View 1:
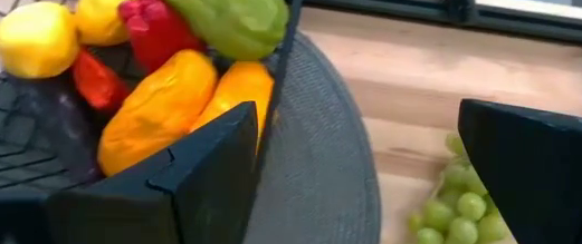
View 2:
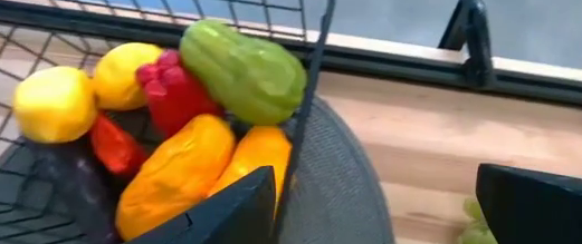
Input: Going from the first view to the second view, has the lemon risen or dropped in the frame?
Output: Dropped
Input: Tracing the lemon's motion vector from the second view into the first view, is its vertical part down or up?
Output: Up
